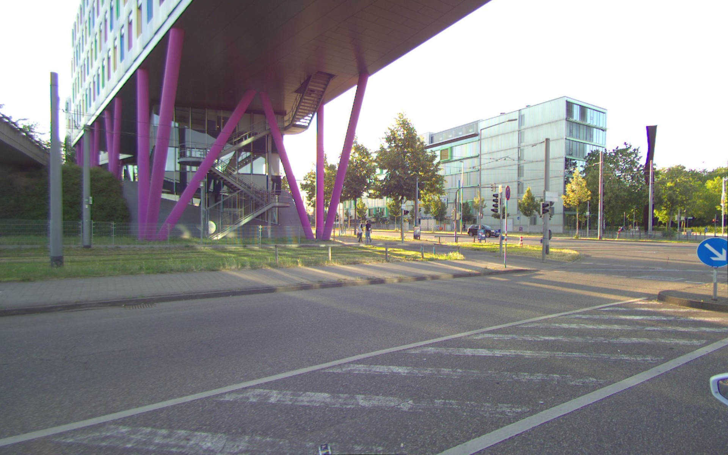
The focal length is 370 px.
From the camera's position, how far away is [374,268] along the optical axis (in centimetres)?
1262

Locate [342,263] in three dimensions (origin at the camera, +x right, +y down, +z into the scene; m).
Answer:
(-0.89, 1.15, 13.47)

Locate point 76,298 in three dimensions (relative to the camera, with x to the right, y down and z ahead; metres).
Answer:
(-5.64, 1.27, 7.25)

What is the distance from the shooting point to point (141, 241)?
22142mm

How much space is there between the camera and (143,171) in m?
26.6

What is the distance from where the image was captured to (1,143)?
24.1 meters

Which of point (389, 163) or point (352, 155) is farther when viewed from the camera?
point (352, 155)

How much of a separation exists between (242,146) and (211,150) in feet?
23.0

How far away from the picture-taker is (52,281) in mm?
8740

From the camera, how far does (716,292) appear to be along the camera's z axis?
776 cm

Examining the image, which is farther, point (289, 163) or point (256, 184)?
point (256, 184)

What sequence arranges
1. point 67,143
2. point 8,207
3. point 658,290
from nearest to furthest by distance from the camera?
point 658,290 → point 8,207 → point 67,143

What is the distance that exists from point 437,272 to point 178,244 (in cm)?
1595

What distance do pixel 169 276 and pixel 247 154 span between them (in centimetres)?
3213

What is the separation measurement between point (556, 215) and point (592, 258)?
6346 centimetres

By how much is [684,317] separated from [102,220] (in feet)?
112

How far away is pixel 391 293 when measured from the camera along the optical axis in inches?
334

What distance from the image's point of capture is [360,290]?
29.3 ft

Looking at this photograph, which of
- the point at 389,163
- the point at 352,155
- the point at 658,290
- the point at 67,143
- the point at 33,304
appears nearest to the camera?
the point at 33,304

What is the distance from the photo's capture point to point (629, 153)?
7168 cm

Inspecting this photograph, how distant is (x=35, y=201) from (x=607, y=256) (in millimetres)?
38498

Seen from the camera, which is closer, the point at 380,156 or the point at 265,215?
the point at 265,215

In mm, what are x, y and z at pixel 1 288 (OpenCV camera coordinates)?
(-7700, 1176, 7865)
